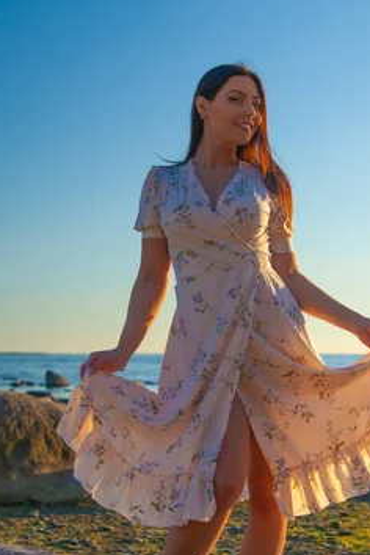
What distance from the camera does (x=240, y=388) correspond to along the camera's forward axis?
3567mm

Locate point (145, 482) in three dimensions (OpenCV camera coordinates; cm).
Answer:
(-15, 77, 356)

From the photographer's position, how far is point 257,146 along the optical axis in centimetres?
408

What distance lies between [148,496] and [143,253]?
100 cm

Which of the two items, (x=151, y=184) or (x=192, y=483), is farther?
(x=151, y=184)

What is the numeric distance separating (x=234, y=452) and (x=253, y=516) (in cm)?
41

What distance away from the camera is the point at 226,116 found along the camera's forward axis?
3.92 meters

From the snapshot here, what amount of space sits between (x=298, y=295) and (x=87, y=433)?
3.41 feet

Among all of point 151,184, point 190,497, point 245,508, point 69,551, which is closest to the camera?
point 190,497

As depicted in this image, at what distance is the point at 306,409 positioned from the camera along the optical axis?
3688mm

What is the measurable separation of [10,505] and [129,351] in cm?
546

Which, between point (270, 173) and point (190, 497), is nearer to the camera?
point (190, 497)

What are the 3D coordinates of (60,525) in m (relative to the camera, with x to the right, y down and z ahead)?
(-1.04, 2.08, 7.96)

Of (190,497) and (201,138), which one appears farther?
(201,138)

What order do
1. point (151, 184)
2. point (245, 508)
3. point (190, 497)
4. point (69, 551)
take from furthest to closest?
point (245, 508) → point (69, 551) → point (151, 184) → point (190, 497)

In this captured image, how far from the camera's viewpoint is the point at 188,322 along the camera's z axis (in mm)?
3638

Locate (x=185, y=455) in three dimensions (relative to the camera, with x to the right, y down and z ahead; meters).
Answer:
(0.00, 0.64, 3.39)

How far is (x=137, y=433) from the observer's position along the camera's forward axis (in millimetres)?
3648

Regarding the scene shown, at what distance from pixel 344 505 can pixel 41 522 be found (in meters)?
2.78

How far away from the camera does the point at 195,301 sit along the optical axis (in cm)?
366

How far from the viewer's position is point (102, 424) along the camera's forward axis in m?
3.76

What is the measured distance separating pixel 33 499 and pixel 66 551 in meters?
1.81

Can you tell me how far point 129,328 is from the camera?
3.84 metres
